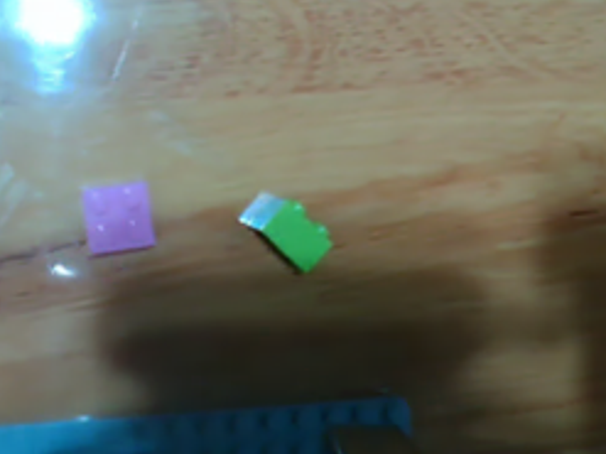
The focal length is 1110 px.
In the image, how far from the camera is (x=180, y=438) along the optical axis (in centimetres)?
27.9

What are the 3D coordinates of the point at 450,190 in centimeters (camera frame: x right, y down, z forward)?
(3.8, -1.0, 29.2)

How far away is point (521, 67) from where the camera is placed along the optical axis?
0.960ft

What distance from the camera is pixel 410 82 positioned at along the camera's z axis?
287 mm

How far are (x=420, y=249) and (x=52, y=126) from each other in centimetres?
9.9

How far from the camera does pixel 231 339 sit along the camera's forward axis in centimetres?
28.3

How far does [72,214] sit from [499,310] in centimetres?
11.4

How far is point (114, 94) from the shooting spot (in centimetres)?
27.2

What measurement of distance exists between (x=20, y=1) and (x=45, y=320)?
7.9cm

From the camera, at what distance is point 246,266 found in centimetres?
28.2

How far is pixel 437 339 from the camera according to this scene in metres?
0.294

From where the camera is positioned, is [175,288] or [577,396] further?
[577,396]

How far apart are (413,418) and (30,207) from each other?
0.113 meters

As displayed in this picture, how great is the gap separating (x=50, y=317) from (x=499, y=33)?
0.444 ft

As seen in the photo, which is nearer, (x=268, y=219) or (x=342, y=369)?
(x=268, y=219)

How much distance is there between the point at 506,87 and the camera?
0.959ft

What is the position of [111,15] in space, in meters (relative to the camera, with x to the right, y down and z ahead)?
(-0.047, -0.052, 0.270)

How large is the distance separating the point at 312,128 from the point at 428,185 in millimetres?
34

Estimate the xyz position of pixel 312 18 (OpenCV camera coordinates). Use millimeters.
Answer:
(2, -52, 280)

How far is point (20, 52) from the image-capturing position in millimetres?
267
